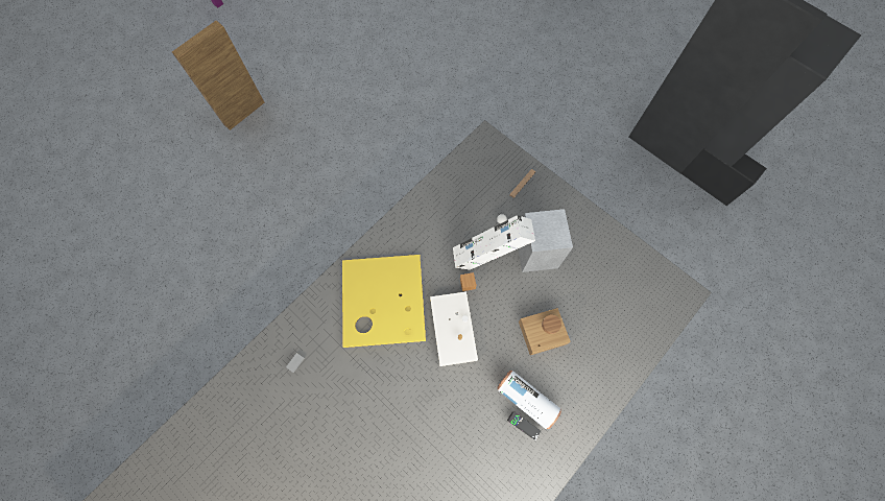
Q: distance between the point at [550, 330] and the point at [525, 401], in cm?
16

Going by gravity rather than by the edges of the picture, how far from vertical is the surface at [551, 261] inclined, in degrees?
0

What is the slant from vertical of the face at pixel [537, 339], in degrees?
89

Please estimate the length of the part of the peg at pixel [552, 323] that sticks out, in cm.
2

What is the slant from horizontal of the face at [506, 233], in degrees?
49

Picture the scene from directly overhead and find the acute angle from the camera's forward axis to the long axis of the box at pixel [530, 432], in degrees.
55

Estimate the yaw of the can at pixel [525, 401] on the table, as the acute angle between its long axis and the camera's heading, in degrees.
51

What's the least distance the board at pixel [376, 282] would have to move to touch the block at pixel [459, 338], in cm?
2

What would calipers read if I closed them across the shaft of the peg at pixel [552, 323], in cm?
4

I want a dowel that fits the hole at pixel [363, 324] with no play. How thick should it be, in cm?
4

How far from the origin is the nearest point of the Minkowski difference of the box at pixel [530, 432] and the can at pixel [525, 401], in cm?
1

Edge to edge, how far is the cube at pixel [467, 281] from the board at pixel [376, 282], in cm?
9

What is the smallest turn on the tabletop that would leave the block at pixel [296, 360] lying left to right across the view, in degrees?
56

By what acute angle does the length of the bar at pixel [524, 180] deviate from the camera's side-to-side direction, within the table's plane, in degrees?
51

